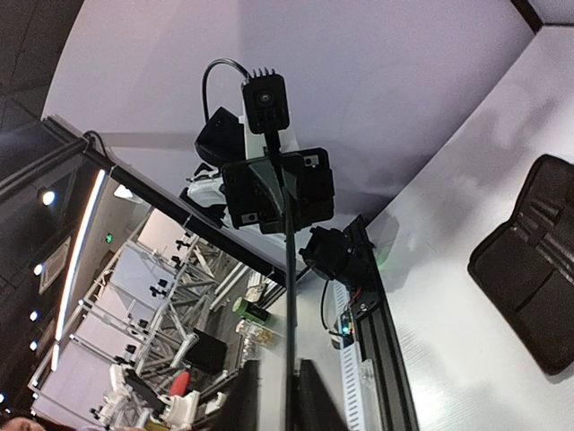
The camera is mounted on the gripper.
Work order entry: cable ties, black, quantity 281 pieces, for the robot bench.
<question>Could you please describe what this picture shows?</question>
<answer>A tilted view shows a white work surface with an open black case, black robotic equipment with a camera-like module in the middle, and a metal framework under ceiling lights on the left.</answer>
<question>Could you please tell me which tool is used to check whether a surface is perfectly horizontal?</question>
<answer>A spirit level.</answer>
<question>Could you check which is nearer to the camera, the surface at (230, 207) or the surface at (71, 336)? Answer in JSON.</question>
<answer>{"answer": "surface at (230, 207)"}</answer>
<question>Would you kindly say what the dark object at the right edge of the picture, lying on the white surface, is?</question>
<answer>It is an open black case.</answer>
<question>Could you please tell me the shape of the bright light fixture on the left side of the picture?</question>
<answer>It is a long, thin, straight strip.</answer>
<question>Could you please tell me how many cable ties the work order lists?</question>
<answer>The work order lists 281 pieces.</answer>
